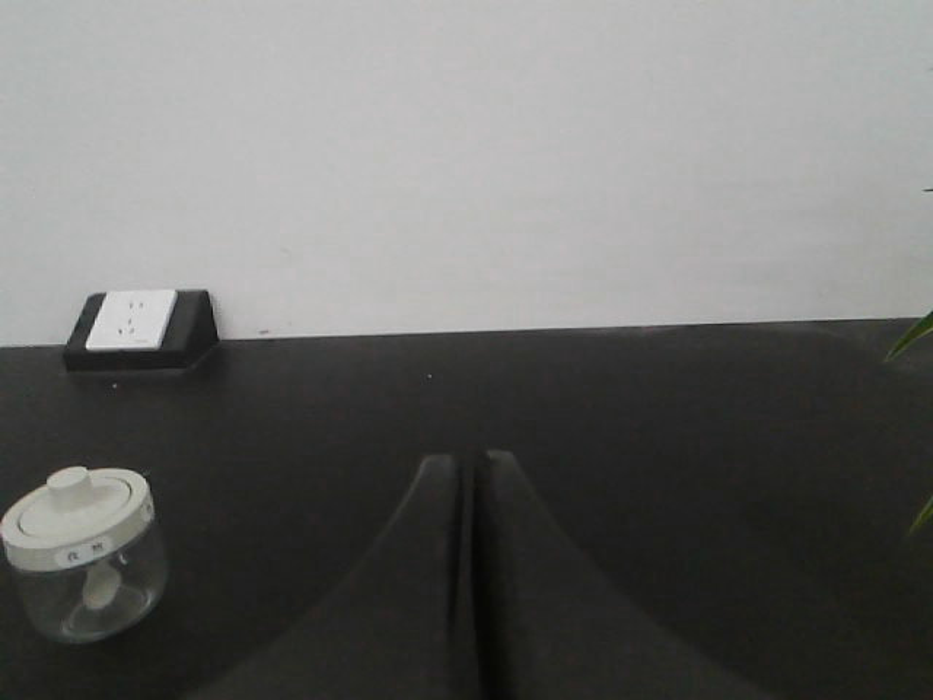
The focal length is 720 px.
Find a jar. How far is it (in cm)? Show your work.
Location: (82, 543)
Opposite edges: (64, 470), (108, 635)
Size in pixels = sqrt((108 - 64)^2 + (635 - 470)^2) = 171 px
Physical size ≈ 10.2 cm
Depth = focal length * physical size / size in pixels = 720 * 10.2 / 171 = 42.9 cm
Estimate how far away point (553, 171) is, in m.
0.796
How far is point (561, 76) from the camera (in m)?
0.756
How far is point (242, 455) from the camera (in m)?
0.628
